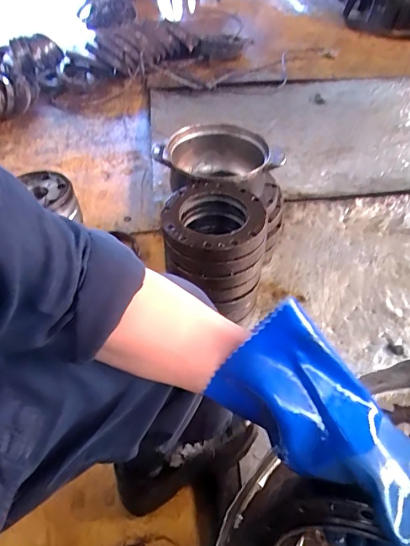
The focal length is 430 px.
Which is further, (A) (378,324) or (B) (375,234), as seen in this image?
(B) (375,234)

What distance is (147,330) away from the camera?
35.0 cm

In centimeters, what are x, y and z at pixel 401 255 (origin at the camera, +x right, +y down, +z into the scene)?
(50.6, -4.5, 111.7)

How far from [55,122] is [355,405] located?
5.820 feet

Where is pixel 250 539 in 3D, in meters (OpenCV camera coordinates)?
(0.042, 0.251, 0.408)

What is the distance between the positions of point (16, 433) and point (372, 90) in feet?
5.979

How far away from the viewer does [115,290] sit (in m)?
0.345

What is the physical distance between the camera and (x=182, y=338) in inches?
13.80

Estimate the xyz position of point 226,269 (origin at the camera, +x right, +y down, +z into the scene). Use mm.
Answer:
(40, -7, 804)

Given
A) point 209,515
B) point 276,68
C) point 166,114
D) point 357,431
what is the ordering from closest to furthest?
1. point 357,431
2. point 209,515
3. point 166,114
4. point 276,68

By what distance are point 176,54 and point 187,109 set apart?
54.2 centimetres

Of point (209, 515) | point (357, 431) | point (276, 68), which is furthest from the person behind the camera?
point (276, 68)

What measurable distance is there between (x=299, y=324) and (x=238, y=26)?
2.716m

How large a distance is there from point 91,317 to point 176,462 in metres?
0.443

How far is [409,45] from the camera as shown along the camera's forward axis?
7.295 feet

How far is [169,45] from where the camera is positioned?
2173 mm

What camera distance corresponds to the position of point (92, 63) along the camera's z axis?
2.025m

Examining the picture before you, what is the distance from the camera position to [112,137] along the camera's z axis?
1666 mm

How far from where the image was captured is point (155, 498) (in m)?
0.689

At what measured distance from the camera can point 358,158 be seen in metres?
1.465

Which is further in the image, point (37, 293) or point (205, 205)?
point (205, 205)

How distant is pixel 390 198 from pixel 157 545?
101.1 cm

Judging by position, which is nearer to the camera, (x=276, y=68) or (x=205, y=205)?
(x=205, y=205)
